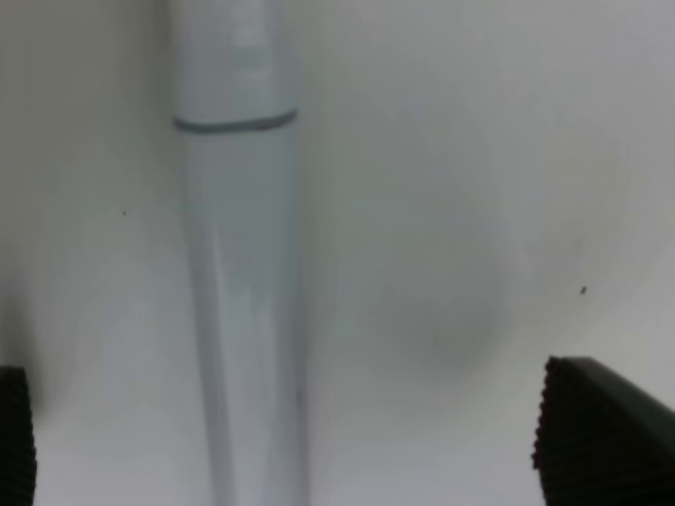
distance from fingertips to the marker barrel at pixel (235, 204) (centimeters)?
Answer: 3.4
